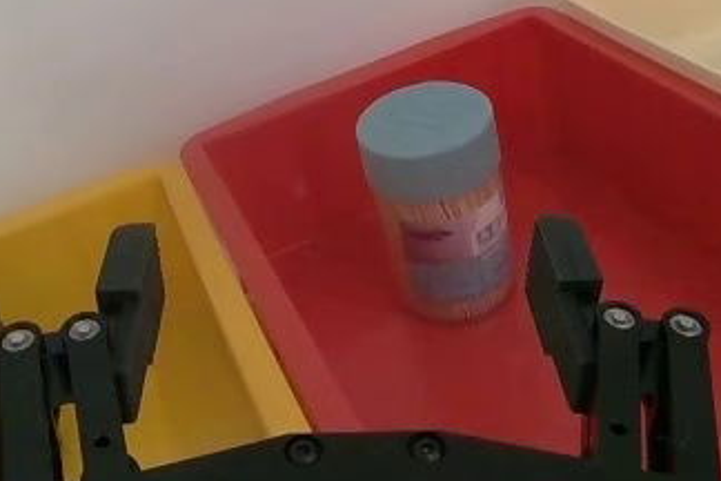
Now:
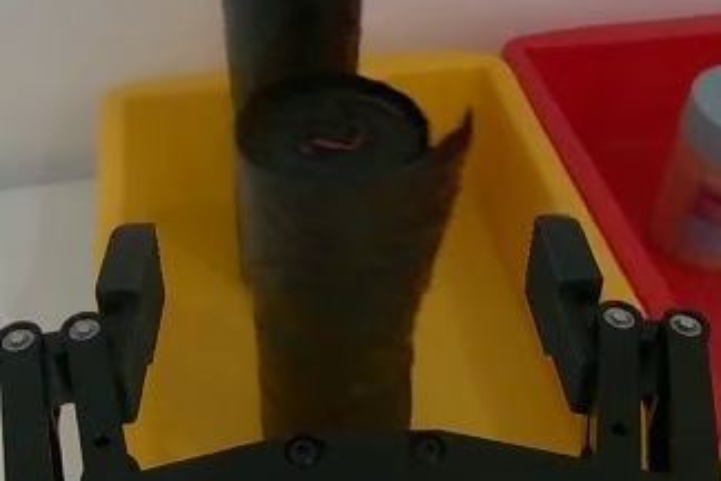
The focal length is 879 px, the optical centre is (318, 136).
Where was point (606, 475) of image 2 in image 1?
on the gripper
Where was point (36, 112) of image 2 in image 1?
out of view
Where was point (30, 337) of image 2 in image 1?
on the gripper
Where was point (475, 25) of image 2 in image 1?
[166, 137]
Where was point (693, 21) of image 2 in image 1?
[386, 61]
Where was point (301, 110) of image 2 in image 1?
out of view
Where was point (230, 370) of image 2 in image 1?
out of view
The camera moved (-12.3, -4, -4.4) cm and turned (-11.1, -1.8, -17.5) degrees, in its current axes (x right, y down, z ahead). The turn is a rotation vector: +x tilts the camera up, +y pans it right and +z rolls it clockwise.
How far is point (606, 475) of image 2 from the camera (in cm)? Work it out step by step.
Same point in image 1: it moves with the camera, so can't triangulate
Depth by eye ≈ 11.0 cm
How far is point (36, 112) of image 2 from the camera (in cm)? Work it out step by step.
Same point in image 1: out of view, so can't triangulate
Depth by eye ≈ 42.7 cm
